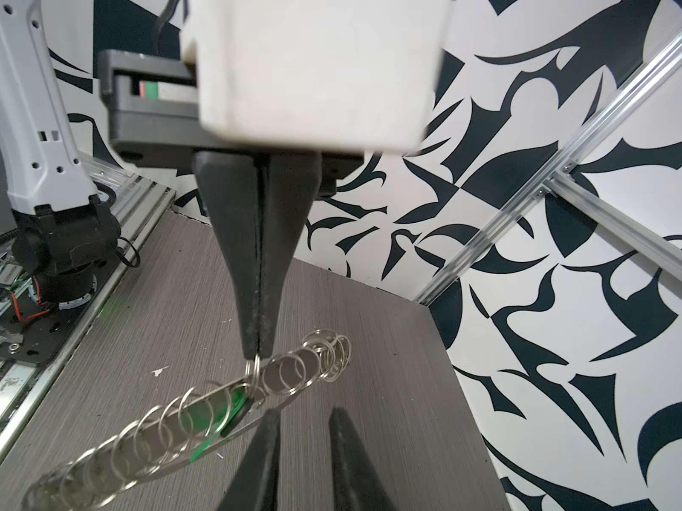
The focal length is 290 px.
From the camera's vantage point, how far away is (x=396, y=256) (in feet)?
2.65

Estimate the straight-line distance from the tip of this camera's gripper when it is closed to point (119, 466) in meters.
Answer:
0.09

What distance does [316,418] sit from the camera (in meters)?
0.43

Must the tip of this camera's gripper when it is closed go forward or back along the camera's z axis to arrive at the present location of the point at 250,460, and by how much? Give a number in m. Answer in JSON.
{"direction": "back", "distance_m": 0.029}

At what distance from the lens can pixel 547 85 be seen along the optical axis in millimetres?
594

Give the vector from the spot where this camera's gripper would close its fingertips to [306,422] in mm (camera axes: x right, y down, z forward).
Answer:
(-41, 182, 327)

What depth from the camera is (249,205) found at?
0.337ft

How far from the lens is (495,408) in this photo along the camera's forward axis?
0.64 m

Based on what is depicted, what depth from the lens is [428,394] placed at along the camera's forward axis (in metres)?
0.60

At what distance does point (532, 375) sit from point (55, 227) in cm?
78.7

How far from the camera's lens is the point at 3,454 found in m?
0.23

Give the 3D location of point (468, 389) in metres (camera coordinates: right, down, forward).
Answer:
(0.287, 0.292, 0.696)

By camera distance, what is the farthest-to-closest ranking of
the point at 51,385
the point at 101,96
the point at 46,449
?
1. the point at 51,385
2. the point at 46,449
3. the point at 101,96

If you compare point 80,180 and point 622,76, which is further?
point 622,76

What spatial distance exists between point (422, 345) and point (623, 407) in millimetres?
324

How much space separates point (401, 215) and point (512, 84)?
30.8 centimetres

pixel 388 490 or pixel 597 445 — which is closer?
pixel 388 490

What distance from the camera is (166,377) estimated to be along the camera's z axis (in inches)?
14.06

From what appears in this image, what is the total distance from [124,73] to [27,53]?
0.900ft

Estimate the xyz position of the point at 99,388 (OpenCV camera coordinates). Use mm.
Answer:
(-291, 150, 309)

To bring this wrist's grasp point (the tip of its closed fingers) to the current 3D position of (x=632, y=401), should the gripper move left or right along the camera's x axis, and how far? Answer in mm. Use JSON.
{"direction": "right", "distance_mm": 444}

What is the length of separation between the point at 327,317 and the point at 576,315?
45.9 centimetres

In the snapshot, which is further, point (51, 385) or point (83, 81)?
point (83, 81)

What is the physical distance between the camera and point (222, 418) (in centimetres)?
12.8

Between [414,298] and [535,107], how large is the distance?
520 millimetres

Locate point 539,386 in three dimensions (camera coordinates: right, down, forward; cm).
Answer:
(37.0, 23.3, 58.6)

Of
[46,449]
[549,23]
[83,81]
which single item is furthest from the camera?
[549,23]
